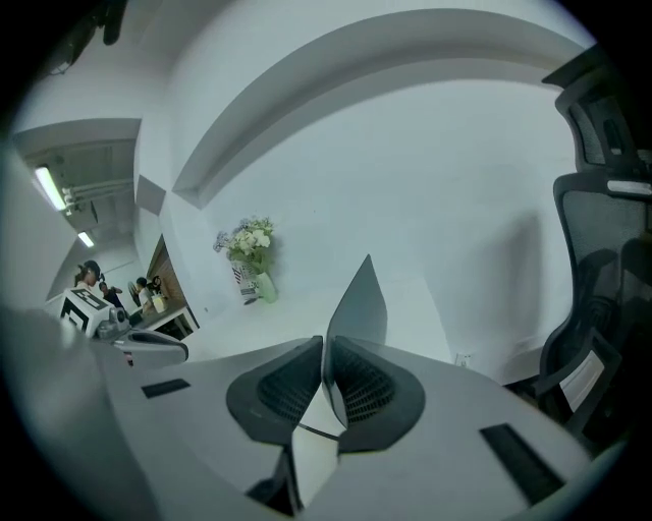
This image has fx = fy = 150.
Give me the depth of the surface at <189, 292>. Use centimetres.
76.1cm.

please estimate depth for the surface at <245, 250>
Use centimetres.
47.8cm.

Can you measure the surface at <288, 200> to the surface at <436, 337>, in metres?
0.570m.

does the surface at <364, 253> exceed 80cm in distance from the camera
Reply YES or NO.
NO.

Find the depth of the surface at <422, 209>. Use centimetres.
37.6cm.

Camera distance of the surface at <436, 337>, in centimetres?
21.6cm.

